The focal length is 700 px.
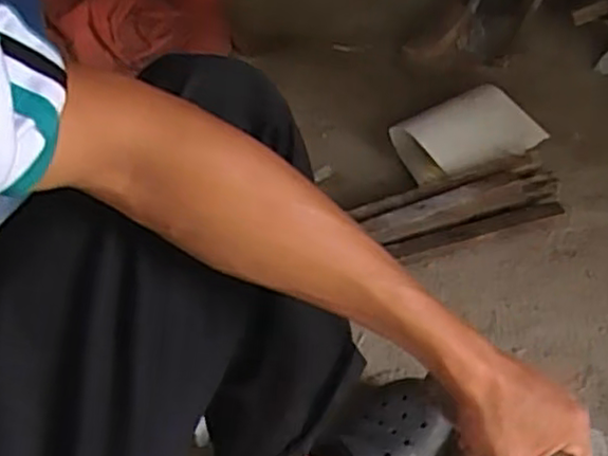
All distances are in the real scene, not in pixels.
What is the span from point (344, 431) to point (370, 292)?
363 mm

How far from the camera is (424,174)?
101.5cm

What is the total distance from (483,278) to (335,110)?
45.4 cm

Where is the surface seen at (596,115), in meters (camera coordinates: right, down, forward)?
(0.481, -0.186, 1.088)

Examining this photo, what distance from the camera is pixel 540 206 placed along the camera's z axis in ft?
3.215

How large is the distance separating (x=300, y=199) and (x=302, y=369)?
0.261 meters

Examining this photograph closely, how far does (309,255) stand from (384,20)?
3.577 feet

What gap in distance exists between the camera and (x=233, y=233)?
402mm

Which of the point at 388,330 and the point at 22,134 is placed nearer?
the point at 22,134

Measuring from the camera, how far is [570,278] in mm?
907

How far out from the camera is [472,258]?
3.036 ft

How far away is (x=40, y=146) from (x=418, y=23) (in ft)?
3.647

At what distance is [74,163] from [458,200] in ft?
2.195

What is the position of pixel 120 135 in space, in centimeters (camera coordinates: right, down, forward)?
(-8.6, -4.5, 37.3)

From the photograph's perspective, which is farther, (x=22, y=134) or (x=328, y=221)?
(x=328, y=221)

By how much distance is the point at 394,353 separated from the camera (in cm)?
86.2

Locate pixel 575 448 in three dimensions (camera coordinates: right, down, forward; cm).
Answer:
(17.6, 14.4, 43.3)

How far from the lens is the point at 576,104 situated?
43.35 inches

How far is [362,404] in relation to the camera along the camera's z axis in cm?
77.8

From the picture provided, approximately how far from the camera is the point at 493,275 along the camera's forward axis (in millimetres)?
909
